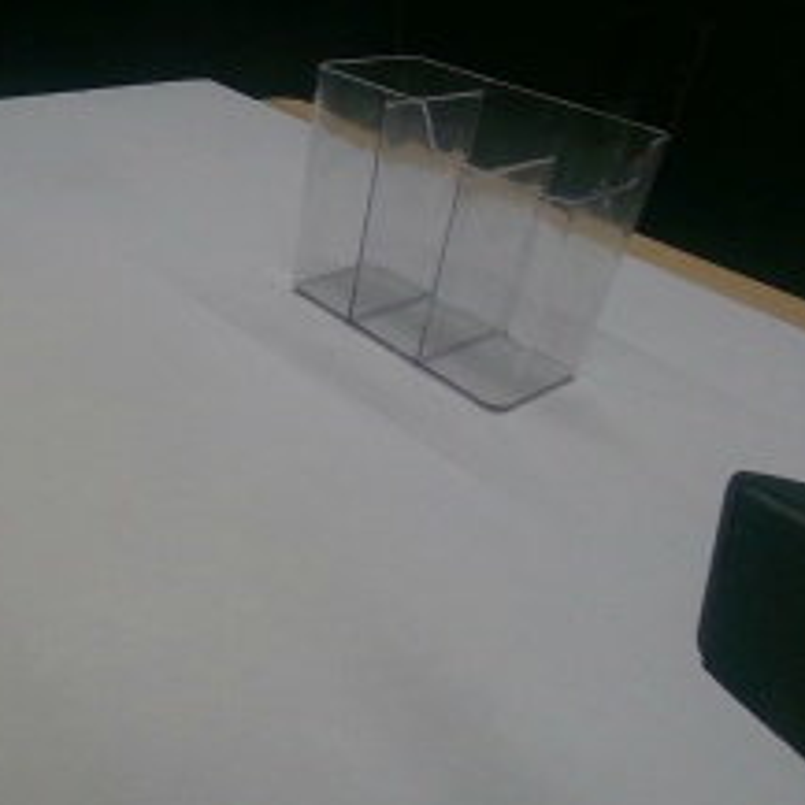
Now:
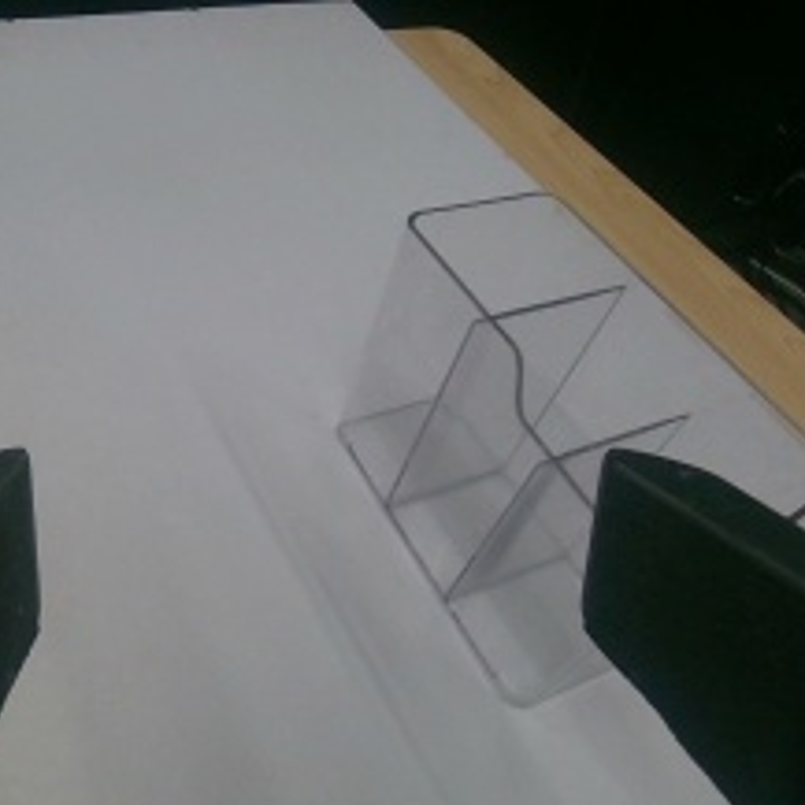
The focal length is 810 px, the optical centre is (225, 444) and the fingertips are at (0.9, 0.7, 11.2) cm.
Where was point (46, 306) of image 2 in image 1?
[24, 249]
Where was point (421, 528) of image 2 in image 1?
[383, 329]
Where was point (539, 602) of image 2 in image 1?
[493, 356]
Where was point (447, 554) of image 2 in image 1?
[407, 340]
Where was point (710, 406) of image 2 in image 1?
[571, 150]
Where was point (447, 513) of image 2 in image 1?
[399, 320]
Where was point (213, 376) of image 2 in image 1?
[179, 273]
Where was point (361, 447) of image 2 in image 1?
[317, 293]
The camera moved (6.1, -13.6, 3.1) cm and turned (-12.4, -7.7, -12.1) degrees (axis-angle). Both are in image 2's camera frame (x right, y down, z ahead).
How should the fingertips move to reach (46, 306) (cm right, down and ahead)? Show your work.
Match in image 1: (24, 249)
Lens distortion: small
Without the rotation = (24, 249) rotated by (12.4, 7.7, 12.1) degrees = (191, 28)
Parallax in y = 28 - 306 = -278 px
Pixels from centre = 28 - 444 = -416 px
Depth = (focal length * move down - pixels from centre * move ahead) / parallax = (810 * (-13.6) - (-416) * 3.1) / (-278) = (-11016 - (-1289.6)) / (-278) = -9726.4 / (-278) = 35.0 cm
Right of the camera = (x - centre x) * depth / focal length = (46 - 225) * 35.0 / 810 = -7.7 cm
Down from the camera = (y - centre y) * depth / focal length = (306 - 444) * 35.0 / 810 = -6.0 cm
From the fingertips = (right, down, depth) - fingertips = (-7.7, -6.0, 35.0) - (0.9, 0.7, 11.2) = (-8.6, -6.7, 23.8) cm
Between the fingers? no
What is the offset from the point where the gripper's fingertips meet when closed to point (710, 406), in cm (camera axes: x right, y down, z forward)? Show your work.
Match in image 1: (571, 150)
Lens distortion: small
Without the rotation = (571, 150) rotated by (12.4, 7.7, 12.1) degrees = (842, 9)
Parallax in y = 9 - 406 = -397 px
Pixels from centre = 9 - 444 = -435 px
Depth = (focal length * move down - pixels from centre * move ahead) / parallax = (810 * (-13.6) - (-435) * 3.1) / (-397) = (-11016 - (-1348.5)) / (-397) = -9667.5 / (-397) = 24.4 cm
Right of the camera ≈ 14.8 cm
Down from the camera ≈ -1.2 cm
From the fingertips = (right, down, depth) - fingertips = (14.8, -1.2, 24.4) - (0.9, 0.7, 11.2) = (13.9, -1.9, 13.2) cm
Between the fingers? no
